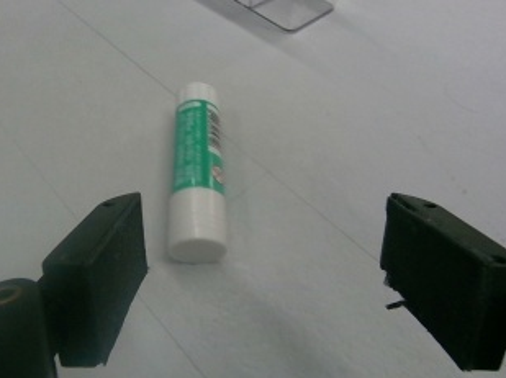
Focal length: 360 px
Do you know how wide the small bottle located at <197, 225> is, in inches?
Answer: 0.9 in
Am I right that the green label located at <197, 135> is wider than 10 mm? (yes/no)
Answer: Yes
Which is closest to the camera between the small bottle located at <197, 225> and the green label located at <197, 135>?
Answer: The small bottle
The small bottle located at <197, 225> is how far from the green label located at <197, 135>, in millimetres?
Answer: 49 mm
